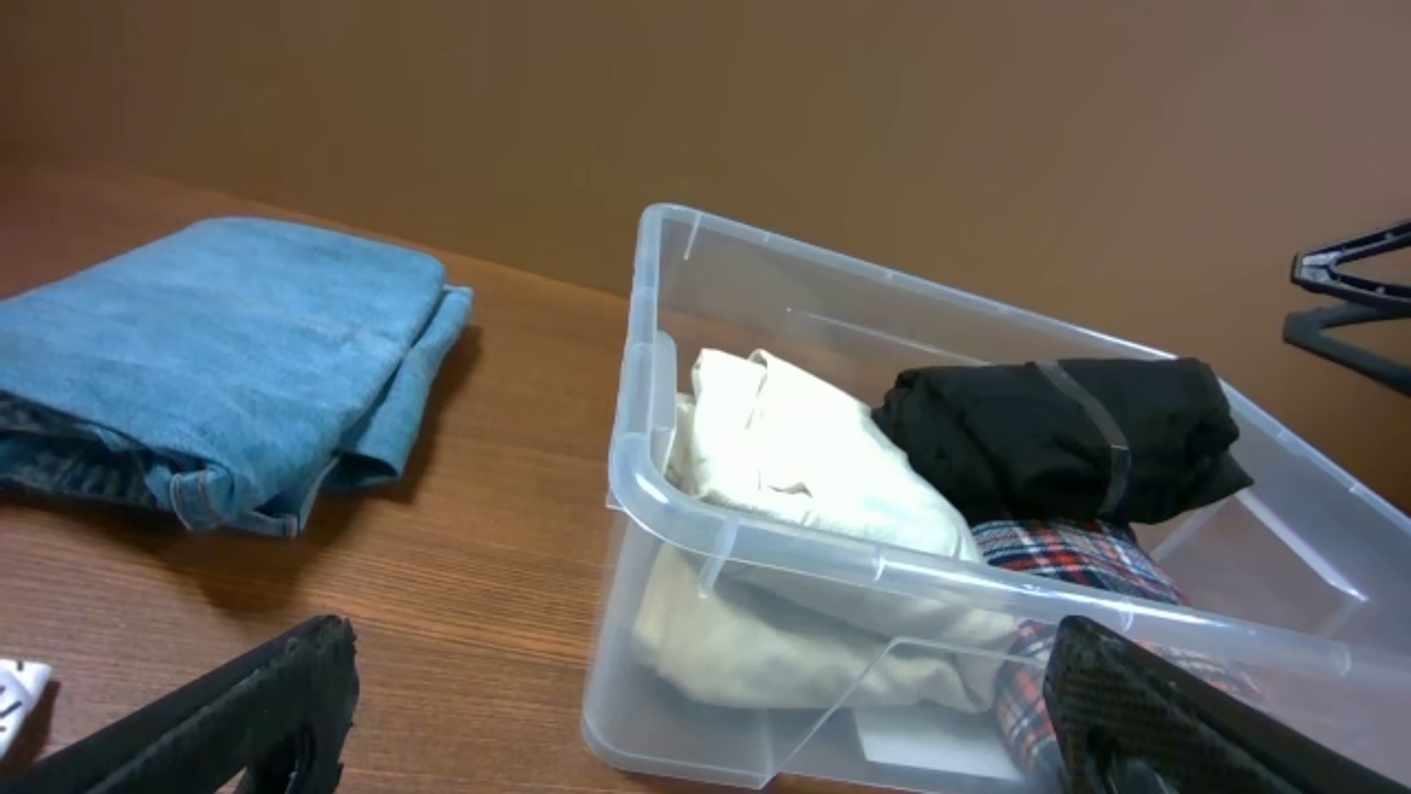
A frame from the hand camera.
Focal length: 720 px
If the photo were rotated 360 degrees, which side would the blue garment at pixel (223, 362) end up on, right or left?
Left.

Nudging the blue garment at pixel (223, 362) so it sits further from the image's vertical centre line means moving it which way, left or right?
Left.

